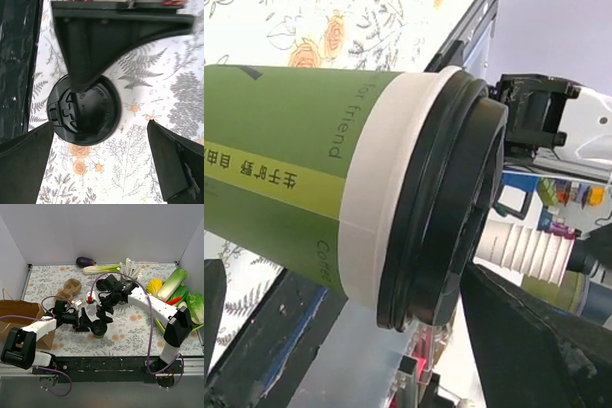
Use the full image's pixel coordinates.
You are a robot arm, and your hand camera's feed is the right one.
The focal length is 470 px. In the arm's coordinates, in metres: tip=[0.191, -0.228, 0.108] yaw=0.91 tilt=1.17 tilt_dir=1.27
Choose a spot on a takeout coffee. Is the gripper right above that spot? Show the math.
Takeout coffee: at (297, 181)
Going straight down, the gripper lands at: (297, 259)
Gap right in the image: about -0.003 m
Gap up in the image: about 0.032 m
Image right, in the arm's axes = (cos(yaw), sin(yaw)) = (cos(0.91), sin(0.91)) = (0.614, 0.790)
Image up, in the arm's axes = (-sin(yaw), cos(yaw)) = (-0.790, 0.614)
Move = gap right * image right + gap up * image up = -0.003 * (0.614, 0.790) + 0.032 * (-0.790, 0.614) = (-0.027, 0.017) m
New position = tip + move = (0.191, -0.228) + (-0.027, 0.017) = (0.164, -0.211) m
Length of the move = sqrt((-0.027)^2 + 0.017^2) = 0.032 m
Lined up (within 0.02 m)? 0.032 >= 0.02, so no
